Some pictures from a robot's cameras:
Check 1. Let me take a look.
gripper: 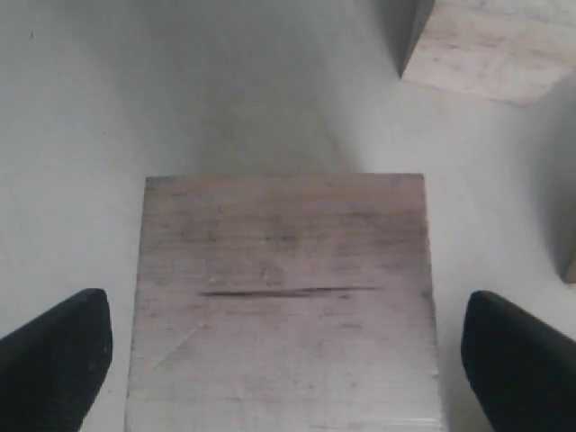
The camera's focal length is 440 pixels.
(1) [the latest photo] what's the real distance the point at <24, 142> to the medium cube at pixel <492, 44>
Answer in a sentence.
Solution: That's roughly 214 mm.
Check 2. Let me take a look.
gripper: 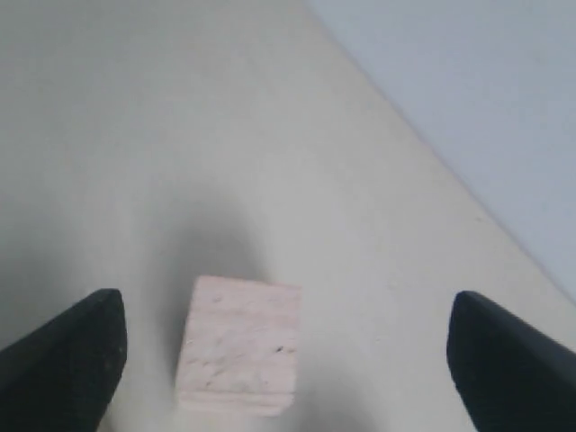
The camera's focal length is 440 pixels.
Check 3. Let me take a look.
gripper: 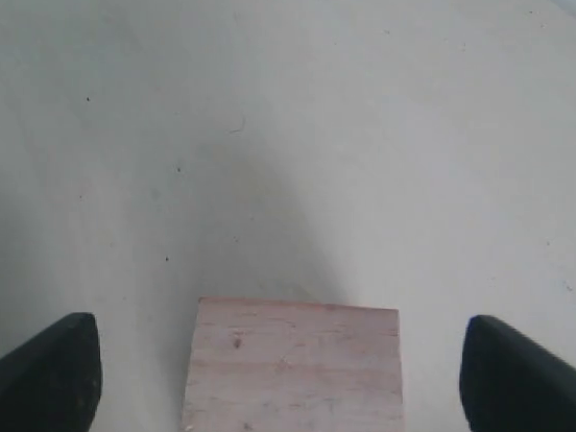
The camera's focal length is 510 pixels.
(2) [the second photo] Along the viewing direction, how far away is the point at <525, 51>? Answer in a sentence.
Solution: I'd estimate 318 mm.
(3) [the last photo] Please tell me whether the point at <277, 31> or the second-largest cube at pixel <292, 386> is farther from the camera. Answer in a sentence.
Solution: The point at <277, 31>, it's more distant.
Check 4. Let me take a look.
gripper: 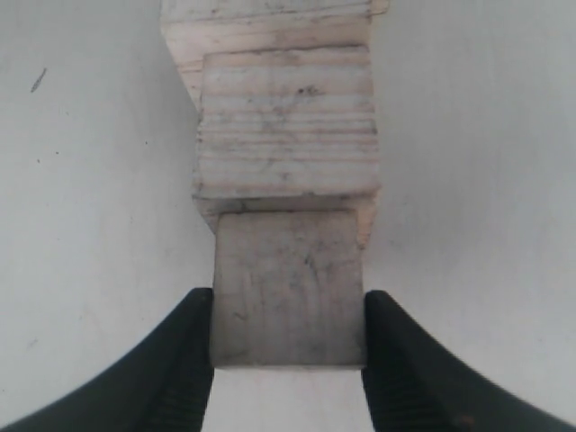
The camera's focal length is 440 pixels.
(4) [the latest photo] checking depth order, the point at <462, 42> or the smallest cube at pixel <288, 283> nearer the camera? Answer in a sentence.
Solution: The nearer one is the smallest cube at pixel <288, 283>.
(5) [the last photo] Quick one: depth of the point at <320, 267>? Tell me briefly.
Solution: 116 mm or so.
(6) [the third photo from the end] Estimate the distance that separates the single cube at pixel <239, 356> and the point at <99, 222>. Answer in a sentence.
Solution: I get 160 mm.
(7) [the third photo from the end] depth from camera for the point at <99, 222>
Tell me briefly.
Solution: 325 mm or so.
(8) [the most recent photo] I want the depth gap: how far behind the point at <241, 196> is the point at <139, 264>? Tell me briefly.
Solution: By about 48 mm.
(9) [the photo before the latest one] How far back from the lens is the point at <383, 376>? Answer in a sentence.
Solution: It's 142 mm away.
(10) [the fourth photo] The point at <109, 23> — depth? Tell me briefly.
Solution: About 214 mm from the camera.
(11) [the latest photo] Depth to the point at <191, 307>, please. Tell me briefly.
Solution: 103 mm.
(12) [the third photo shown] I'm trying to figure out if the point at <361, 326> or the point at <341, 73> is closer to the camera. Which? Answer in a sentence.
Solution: It looks like the point at <361, 326> is nearer.
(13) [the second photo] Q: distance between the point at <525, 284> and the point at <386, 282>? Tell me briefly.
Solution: Straight line: 120 mm.
